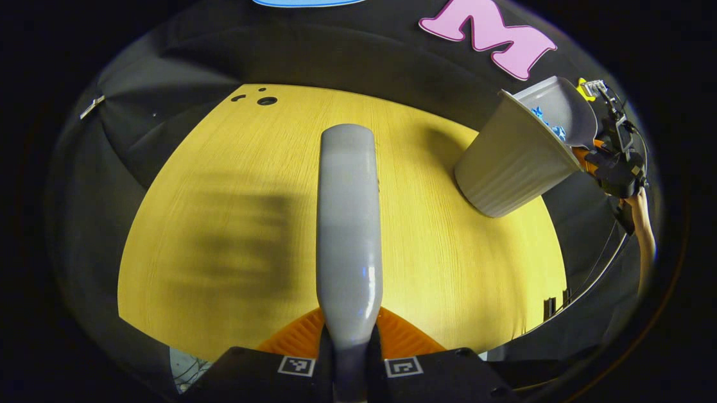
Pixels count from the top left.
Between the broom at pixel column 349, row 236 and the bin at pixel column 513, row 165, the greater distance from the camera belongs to the bin.
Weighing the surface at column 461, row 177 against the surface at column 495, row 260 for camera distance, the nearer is the surface at column 495, row 260.
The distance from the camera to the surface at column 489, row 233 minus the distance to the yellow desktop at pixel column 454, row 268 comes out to 6 cm.
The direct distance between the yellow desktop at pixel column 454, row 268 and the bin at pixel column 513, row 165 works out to 23 cm.
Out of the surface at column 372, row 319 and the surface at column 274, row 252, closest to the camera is the surface at column 372, row 319.
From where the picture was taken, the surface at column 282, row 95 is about 46 cm away.
